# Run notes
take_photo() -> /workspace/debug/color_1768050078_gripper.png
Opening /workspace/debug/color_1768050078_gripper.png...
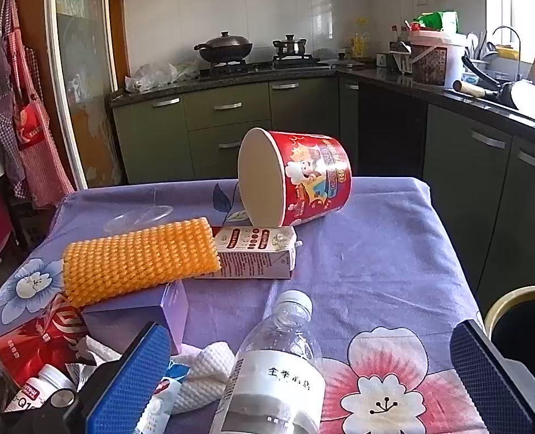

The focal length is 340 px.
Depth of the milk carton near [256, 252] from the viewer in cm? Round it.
32

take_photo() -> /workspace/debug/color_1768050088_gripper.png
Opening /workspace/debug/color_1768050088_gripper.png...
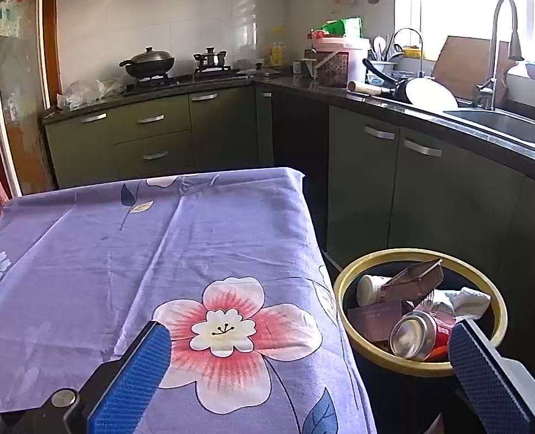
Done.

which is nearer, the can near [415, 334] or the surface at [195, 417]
surface at [195, 417]

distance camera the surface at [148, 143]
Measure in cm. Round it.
188

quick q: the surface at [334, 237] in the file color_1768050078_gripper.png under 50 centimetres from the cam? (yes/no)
Yes

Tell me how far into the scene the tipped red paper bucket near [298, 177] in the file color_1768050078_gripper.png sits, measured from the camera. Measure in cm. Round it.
32

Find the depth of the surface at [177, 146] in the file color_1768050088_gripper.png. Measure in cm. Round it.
194

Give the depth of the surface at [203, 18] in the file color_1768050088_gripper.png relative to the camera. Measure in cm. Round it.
212

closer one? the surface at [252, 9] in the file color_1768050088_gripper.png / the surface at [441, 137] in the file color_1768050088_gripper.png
surface at [441, 137] in the file color_1768050088_gripper.png

